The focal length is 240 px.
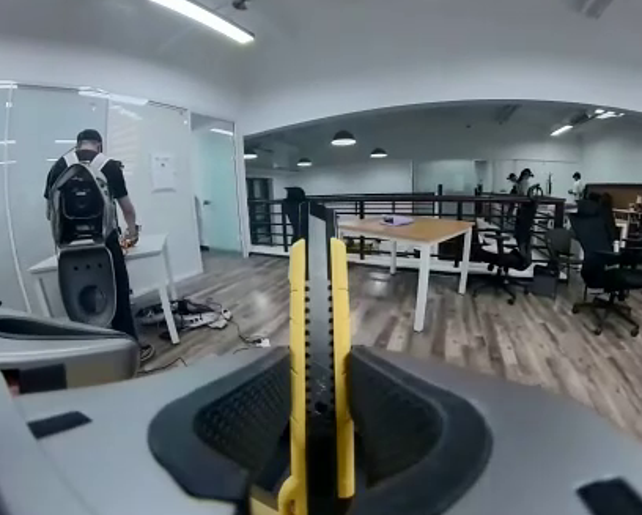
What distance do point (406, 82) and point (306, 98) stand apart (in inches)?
57.08

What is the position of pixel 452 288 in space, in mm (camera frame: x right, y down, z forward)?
(1423, 362, 2409)

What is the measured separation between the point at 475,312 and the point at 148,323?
2.888 meters

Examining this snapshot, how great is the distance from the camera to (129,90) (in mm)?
1957

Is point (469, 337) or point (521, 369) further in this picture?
point (469, 337)

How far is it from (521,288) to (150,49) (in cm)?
534.3

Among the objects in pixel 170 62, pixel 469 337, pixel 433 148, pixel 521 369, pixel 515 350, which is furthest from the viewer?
pixel 433 148

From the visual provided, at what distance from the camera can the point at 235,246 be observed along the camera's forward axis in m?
4.168

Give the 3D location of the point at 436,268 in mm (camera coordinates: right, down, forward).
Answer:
(1490, 160, 2910)

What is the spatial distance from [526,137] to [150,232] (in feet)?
19.729

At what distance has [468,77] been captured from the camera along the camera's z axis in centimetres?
207.2

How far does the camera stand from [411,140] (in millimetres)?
4004

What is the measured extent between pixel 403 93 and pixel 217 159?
310.8 centimetres

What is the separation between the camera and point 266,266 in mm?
3524

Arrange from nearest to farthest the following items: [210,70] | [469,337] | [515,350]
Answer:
[515,350]
[469,337]
[210,70]

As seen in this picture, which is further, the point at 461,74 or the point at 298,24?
the point at 298,24

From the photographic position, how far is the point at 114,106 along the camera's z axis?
1862 millimetres

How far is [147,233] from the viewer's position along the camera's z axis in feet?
8.254

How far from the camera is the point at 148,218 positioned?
2505 mm

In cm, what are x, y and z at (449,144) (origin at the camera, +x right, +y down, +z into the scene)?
(235.4, -202.7, 373.6)

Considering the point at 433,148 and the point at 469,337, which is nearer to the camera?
the point at 469,337

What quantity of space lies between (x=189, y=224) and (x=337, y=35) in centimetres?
339.2

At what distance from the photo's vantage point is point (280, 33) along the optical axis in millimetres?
2640
